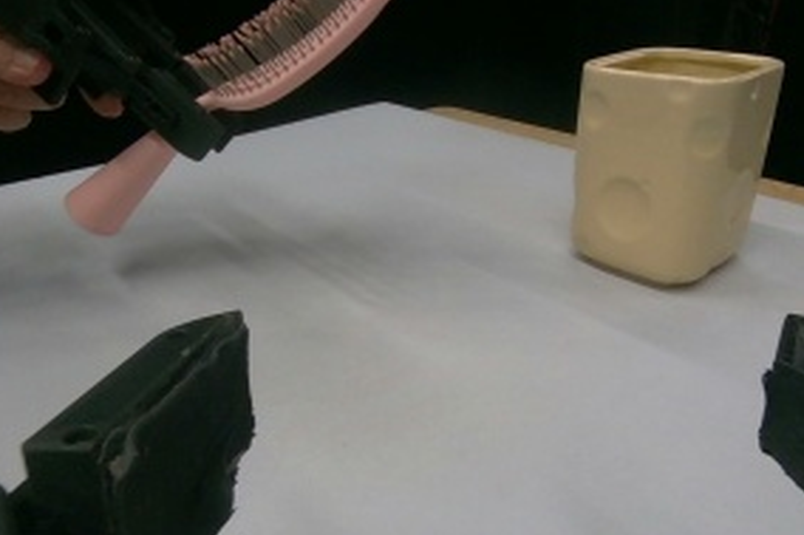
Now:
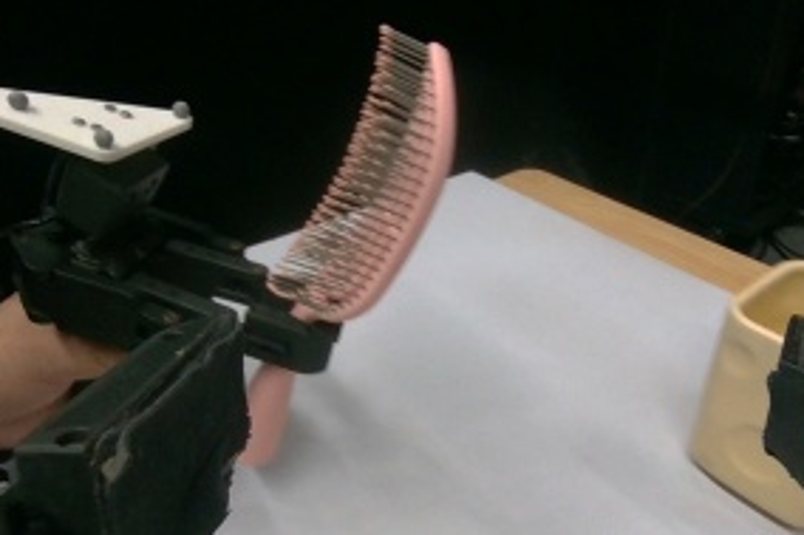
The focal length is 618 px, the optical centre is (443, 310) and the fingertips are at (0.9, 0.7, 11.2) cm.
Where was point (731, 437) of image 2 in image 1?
[603, 199]
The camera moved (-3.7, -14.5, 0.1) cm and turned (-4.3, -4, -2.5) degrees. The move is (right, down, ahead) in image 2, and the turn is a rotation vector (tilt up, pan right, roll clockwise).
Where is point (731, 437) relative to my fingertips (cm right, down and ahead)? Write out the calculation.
Same point in image 1: (603, 199)
Lens distortion: small
Corrected for the turn = (603, 199) rotated by (4.3, 4, 2.5) degrees = (659, 156)
Disparity in y = 156 - 437 = -281 px
Pixels from centre = 156 - 310 = -154 px
Depth = (focal length · move down - pixels from centre · move ahead) / disparity = (618 · (-14.5) - (-154) · 0.1) / (-281) = (-8961 - (-15.4)) / (-281) = -8945.6 / (-281) = 31.8 cm
Right of the camera ≈ 15.0 cm
Down from the camera ≈ 6.6 cm
Offset = (right, down, depth) - fingertips = (15.0, 6.6, 31.8) - (0.9, 0.7, 11.2) = (14.1, 5.9, 20.6) cm
If I closed now, would that point be between the fingertips? no
